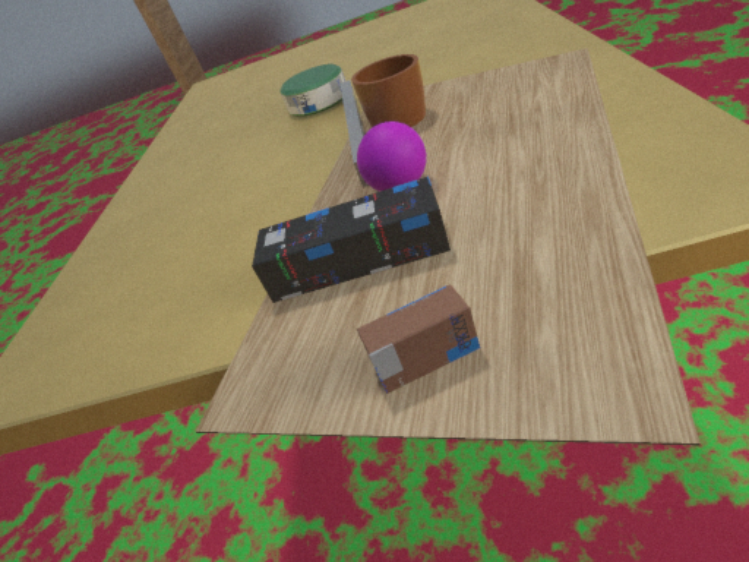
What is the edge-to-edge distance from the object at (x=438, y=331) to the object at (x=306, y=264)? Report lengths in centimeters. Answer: About 7 centimetres.
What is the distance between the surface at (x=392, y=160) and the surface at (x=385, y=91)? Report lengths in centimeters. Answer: About 14 centimetres.
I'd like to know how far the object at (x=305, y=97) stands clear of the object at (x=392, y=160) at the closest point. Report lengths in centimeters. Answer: About 23 centimetres.
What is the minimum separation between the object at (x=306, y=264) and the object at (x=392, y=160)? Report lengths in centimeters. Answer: About 3 centimetres.
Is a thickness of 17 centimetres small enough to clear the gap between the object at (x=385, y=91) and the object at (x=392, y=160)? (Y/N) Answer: N.
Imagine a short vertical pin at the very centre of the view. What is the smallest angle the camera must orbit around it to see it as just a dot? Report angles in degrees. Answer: About 53 deg.
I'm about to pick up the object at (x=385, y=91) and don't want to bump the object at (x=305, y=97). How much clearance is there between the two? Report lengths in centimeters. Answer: About 10 centimetres.
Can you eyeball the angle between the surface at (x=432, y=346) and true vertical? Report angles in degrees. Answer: About 0 deg.
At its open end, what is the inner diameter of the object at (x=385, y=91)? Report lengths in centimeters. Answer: About 6 centimetres.
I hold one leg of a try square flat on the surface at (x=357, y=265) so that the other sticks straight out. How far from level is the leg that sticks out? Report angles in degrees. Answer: About 0 deg.
